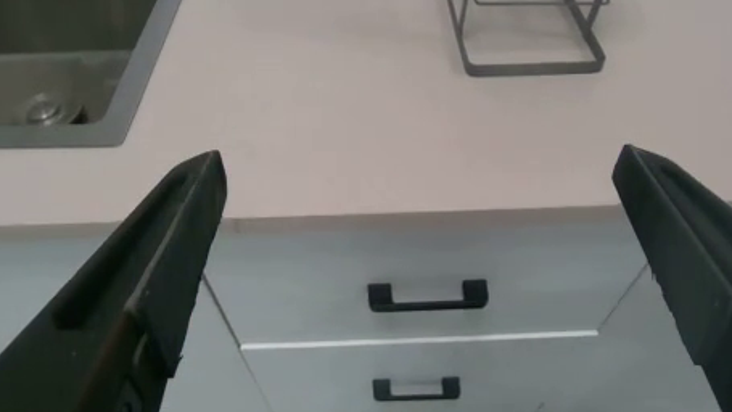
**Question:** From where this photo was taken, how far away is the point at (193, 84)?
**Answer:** 399 mm

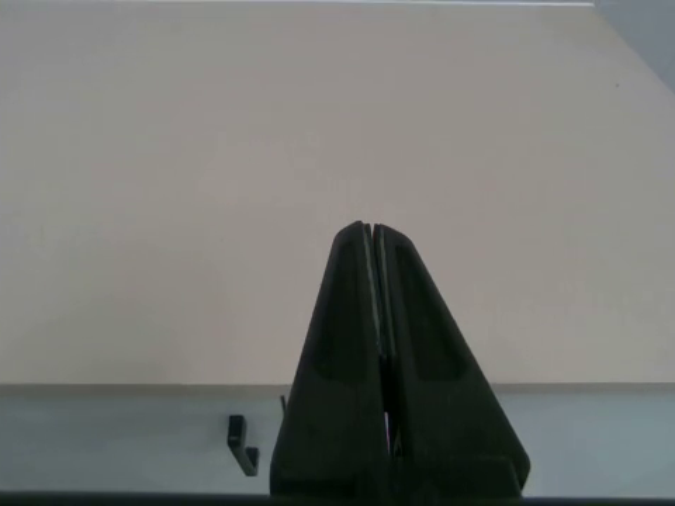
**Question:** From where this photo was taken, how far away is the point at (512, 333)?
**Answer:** 293 mm

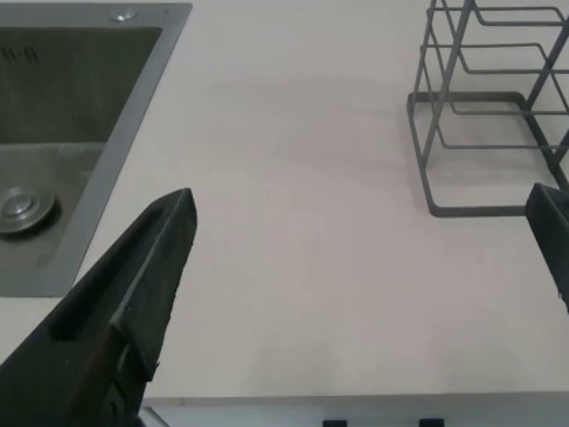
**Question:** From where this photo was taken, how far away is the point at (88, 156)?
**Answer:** 653 mm

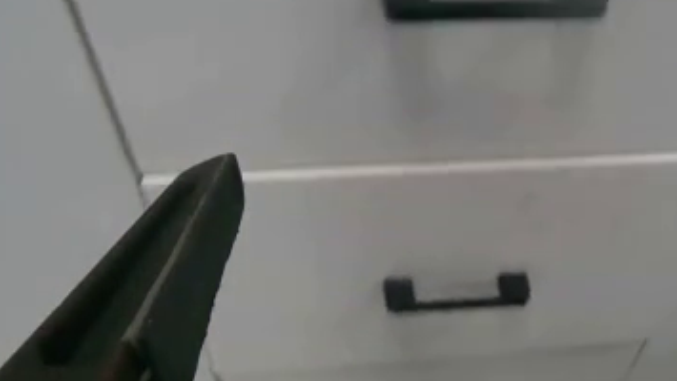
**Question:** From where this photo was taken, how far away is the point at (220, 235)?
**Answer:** 120 mm

